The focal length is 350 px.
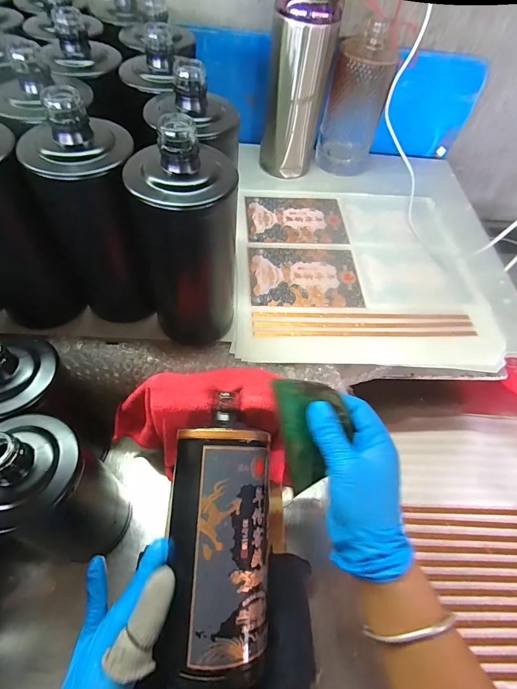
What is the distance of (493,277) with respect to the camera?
46.8 cm

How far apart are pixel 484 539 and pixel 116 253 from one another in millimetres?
480

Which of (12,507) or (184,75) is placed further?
(184,75)

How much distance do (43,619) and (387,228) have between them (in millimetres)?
595

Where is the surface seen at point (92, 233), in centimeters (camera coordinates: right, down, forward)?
(-14.1, -9.4, 29.9)

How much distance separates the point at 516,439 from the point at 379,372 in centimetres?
23.3

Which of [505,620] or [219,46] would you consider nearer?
[505,620]

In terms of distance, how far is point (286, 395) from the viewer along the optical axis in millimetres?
279

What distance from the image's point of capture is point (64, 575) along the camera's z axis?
34.5 cm

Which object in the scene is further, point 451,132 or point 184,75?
point 451,132

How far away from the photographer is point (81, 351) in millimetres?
337

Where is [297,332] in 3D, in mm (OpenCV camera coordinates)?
(42, -13, 383)

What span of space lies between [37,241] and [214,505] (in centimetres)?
26.9

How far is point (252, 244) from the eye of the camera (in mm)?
459

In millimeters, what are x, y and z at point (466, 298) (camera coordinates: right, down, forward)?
(262, -58, 444)

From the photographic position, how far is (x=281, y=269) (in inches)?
17.25

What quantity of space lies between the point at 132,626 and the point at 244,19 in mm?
677

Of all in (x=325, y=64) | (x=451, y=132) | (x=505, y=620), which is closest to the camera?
(x=505, y=620)

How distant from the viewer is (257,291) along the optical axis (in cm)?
41.3

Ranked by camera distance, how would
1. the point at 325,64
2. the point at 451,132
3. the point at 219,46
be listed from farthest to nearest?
the point at 451,132 → the point at 219,46 → the point at 325,64

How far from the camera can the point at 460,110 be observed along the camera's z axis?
0.578 meters

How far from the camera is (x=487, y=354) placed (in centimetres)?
39.4

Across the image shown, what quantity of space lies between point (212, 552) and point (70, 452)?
4.78 inches
